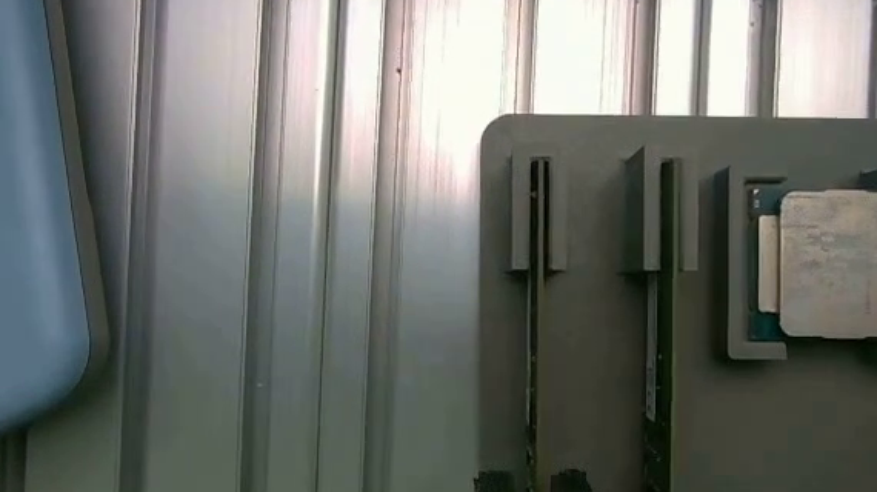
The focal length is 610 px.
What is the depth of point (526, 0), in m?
0.202
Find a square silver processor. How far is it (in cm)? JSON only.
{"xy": [850, 243], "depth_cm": 17.6}
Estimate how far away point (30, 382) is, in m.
0.160
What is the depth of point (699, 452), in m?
0.188
